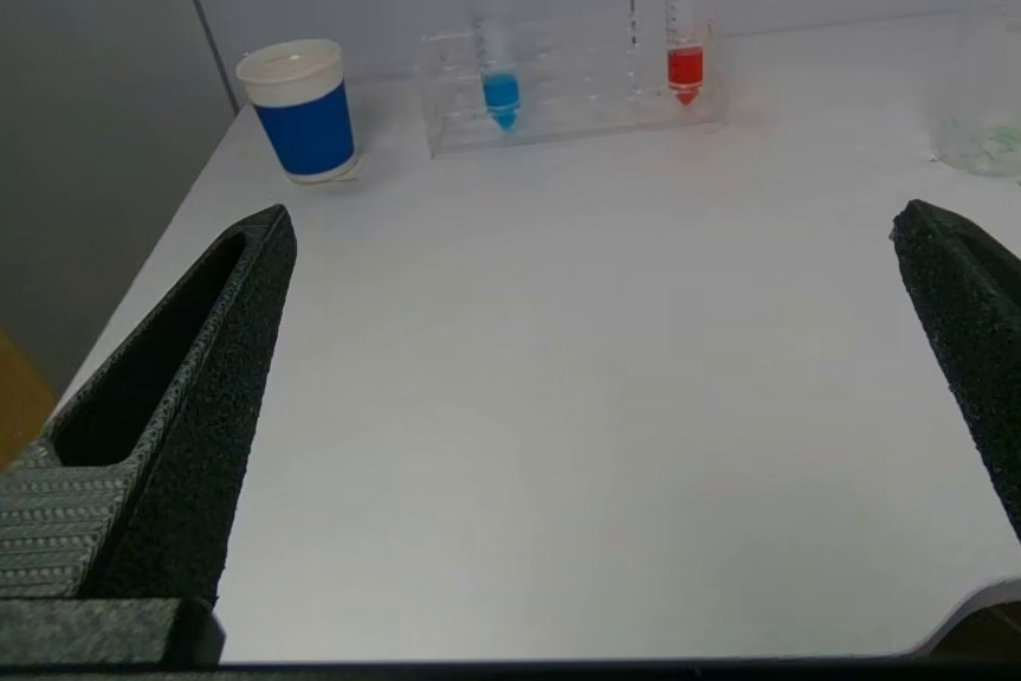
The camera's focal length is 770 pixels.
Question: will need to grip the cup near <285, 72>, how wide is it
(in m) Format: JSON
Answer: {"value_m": 0.07}

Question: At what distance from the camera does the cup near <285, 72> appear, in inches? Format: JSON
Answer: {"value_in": 22}

